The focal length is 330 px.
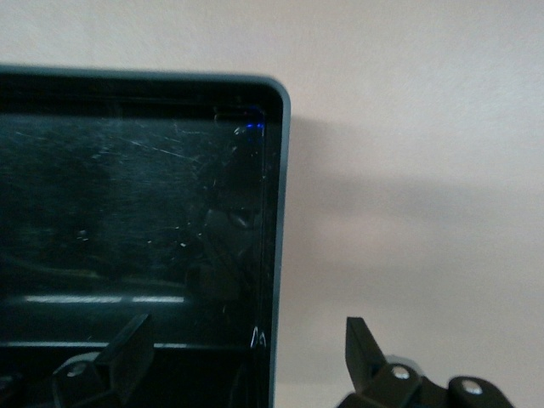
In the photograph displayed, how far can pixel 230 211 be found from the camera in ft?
0.899

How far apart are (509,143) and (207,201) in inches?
10.02

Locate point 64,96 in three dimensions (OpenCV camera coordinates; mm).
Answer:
(-154, -80, 238)

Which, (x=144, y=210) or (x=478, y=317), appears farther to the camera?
(x=478, y=317)

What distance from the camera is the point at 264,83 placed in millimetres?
165

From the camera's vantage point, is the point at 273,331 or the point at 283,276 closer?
the point at 273,331

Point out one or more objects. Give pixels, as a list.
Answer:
- box (276, 213)

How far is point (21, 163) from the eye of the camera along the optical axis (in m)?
0.258

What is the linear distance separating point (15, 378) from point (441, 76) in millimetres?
419

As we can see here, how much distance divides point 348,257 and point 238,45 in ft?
0.640

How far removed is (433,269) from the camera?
0.297 metres

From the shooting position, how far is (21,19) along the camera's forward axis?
233 millimetres

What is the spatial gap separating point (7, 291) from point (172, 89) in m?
0.240

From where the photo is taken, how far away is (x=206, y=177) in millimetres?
266

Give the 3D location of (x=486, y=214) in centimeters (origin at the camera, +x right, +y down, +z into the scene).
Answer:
(18.6, 0.8, 28.5)

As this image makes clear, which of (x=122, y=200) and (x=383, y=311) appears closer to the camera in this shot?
(x=122, y=200)

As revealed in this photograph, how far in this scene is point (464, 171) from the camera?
0.900 feet

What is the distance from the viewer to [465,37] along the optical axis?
9.76 inches
